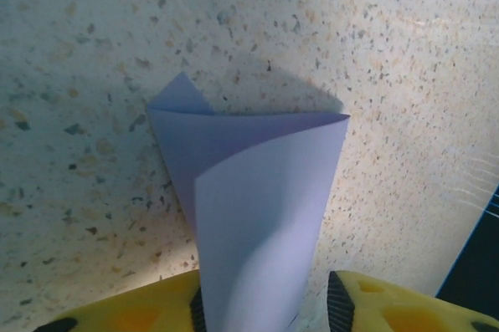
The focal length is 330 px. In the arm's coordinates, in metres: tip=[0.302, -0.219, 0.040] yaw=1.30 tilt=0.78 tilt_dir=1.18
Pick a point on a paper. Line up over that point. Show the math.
Paper: pixel (252, 176)
Where the gripper would land: (253, 269)
Gap right in the picture ≈ 0.007 m
Gap up in the picture ≈ 0.028 m
Picture right, in the arm's axes = (cos(yaw), sin(yaw)) = (cos(1.30), sin(1.30)) = (0.267, 0.964)
Picture up, in the arm's axes = (-sin(yaw), cos(yaw)) = (-0.964, 0.267)
Move = gap right × picture right + gap up × picture up = 0.007 × (0.267, 0.964) + 0.028 × (-0.964, 0.267) = (-0.025, 0.014) m
New position = tip + move = (0.302, -0.219) + (-0.025, 0.014) = (0.277, -0.205) m
Distance to move = √((-0.025)² + 0.014²) = 0.029 m
Lined up before the move (within 0.02 m)? 0.029 ≥ 0.02, so no
